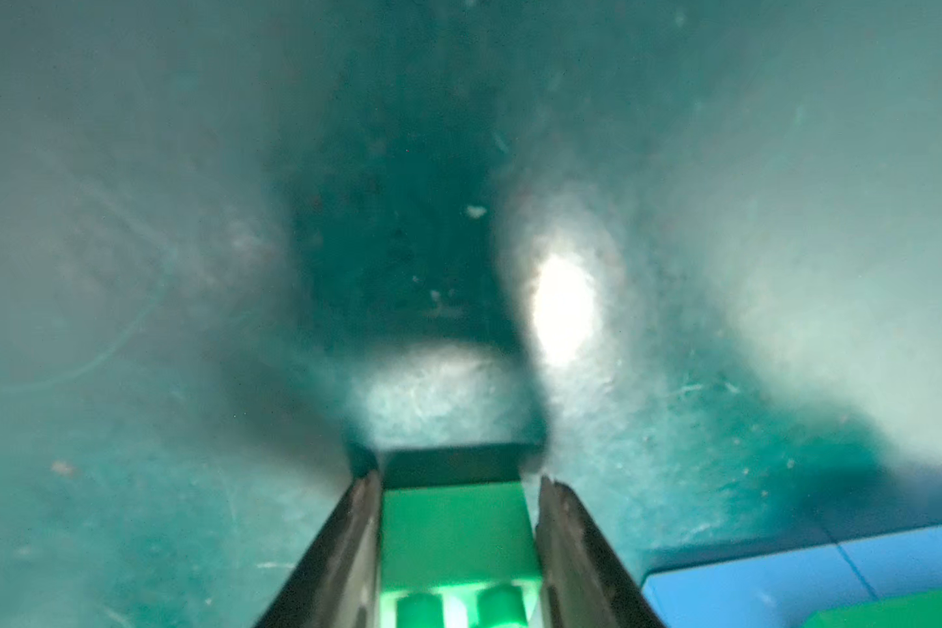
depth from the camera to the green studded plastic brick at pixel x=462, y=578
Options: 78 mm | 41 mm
78 mm
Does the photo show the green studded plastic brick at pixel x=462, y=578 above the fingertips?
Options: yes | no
no
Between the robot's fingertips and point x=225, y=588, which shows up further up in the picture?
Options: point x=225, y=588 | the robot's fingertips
the robot's fingertips
